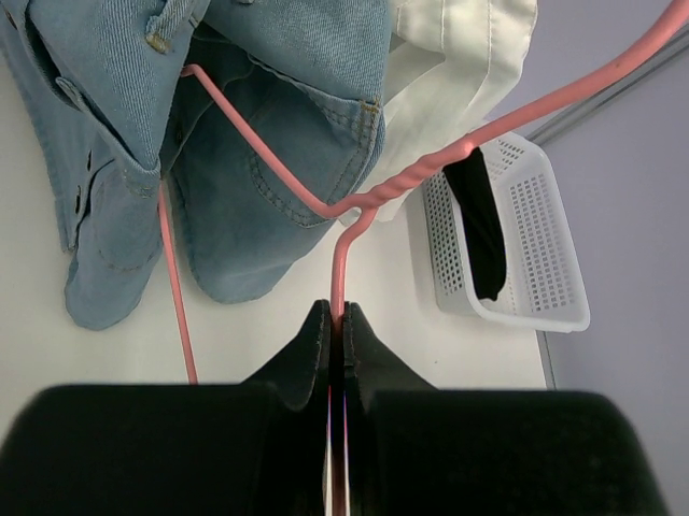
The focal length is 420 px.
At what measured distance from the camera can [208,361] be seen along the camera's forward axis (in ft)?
1.48

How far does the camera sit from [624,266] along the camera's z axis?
72.0cm

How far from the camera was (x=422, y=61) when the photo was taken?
379 millimetres

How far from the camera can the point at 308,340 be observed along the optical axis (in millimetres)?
108

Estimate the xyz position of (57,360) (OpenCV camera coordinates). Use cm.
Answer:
(-26.9, 9.2, 38.6)

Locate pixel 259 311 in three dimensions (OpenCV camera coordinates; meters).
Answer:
(-0.103, 0.059, 0.502)

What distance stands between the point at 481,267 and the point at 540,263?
17.1cm

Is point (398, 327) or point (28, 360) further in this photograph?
point (398, 327)

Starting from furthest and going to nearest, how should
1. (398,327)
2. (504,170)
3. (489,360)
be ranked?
1. (504,170)
2. (489,360)
3. (398,327)

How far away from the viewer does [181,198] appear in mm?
480

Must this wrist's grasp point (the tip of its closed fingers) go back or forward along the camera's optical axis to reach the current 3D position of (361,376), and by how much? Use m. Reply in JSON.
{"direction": "back", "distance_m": 0.066}

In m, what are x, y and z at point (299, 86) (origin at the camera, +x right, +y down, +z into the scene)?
(-0.027, -0.102, 0.243)

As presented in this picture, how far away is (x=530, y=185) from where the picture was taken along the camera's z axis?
0.78 metres

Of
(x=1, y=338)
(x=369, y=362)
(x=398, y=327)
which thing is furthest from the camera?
(x=398, y=327)

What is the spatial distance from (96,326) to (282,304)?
20.1cm

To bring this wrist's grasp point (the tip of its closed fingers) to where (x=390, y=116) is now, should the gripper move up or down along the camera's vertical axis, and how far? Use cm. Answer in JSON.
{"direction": "up", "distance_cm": 16.3}

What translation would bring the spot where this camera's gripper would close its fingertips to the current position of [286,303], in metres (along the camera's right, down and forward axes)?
(-0.072, 0.033, 0.373)

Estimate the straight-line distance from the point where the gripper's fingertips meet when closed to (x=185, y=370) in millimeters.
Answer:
345

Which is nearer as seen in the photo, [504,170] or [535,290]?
[535,290]

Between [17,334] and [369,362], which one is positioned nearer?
[369,362]

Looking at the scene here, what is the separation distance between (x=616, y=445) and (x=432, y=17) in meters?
0.35

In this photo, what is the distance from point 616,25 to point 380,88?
68.3cm

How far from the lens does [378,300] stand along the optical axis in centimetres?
59.4

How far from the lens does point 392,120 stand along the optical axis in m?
0.41

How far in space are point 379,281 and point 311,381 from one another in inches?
20.78

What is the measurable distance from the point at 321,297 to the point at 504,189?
18.71 inches

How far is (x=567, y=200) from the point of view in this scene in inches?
33.03
